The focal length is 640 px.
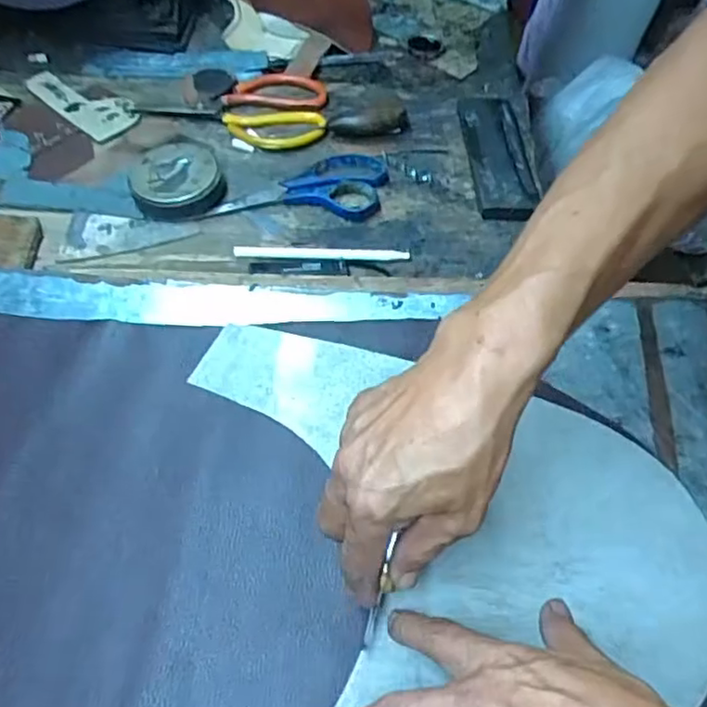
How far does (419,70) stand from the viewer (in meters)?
0.69

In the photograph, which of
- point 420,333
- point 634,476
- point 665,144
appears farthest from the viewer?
point 420,333

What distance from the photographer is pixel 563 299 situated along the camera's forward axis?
0.965 feet

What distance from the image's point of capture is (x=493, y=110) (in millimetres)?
623

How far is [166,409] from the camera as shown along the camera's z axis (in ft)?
1.41

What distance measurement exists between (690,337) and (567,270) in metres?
0.20

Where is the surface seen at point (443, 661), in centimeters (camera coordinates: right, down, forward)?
(4.5, 15.2, 31.8)

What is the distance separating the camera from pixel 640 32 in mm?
1656

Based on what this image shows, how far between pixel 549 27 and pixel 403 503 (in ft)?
5.51

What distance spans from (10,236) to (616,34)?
1676mm

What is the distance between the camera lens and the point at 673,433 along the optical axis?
0.41 metres

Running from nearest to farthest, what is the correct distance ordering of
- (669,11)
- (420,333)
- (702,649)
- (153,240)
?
(702,649) → (420,333) → (153,240) → (669,11)

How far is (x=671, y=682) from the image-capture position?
0.34 meters

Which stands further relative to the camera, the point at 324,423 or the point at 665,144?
the point at 324,423

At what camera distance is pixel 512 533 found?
38.6 centimetres

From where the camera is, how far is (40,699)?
34.5 cm

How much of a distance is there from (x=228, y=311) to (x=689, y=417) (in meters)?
0.32

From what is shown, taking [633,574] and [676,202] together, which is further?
[633,574]

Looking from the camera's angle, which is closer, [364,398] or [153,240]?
[364,398]

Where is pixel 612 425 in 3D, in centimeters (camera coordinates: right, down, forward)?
(16.8, 4.7, 41.6)

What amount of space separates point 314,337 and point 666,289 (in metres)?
0.26

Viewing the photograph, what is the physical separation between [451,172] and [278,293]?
0.710 feet

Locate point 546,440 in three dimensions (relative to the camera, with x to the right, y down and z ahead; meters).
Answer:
(0.122, 0.055, 0.406)
